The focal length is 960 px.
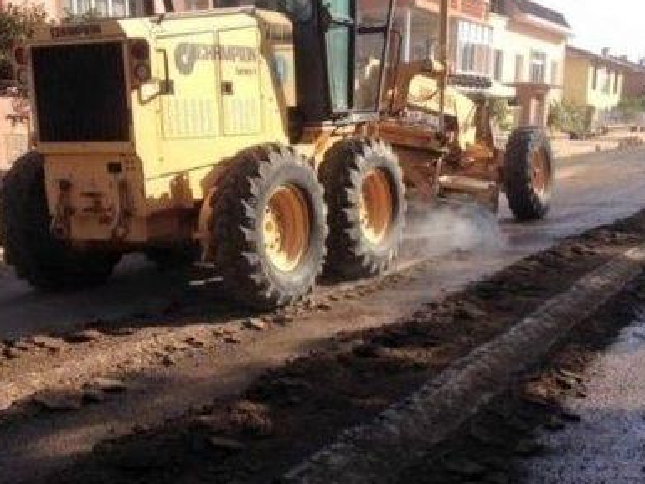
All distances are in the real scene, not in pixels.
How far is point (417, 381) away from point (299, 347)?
1.07m

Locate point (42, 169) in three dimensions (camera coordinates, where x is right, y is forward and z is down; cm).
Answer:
(-223, 769, -57)

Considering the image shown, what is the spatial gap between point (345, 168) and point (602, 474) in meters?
4.24

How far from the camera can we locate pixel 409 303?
7.63 m

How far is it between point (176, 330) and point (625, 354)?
301cm

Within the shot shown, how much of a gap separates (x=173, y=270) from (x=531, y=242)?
13.6 feet

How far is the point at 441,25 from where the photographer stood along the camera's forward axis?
10032mm

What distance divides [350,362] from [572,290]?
9.01 feet

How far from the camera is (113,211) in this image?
6.86 m

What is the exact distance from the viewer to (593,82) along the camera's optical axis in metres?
65.8

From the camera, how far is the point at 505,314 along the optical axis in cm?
707

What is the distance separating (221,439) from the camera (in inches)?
178

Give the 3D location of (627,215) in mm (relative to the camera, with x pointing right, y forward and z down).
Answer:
(4150, 13035, -364)

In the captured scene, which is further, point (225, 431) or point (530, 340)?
point (530, 340)

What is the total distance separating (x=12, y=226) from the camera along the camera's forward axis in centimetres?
764

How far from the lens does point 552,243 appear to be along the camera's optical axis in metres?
10.5

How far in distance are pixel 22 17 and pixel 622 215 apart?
10.5 m

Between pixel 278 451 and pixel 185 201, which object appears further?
pixel 185 201

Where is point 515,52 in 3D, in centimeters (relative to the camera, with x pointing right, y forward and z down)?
(915, 4578, -898)

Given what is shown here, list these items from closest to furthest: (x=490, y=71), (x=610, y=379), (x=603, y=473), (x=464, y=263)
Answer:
(x=603, y=473) → (x=610, y=379) → (x=464, y=263) → (x=490, y=71)

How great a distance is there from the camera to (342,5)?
28.0ft

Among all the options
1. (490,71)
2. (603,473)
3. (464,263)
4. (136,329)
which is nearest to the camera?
(603,473)

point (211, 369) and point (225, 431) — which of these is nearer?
point (225, 431)
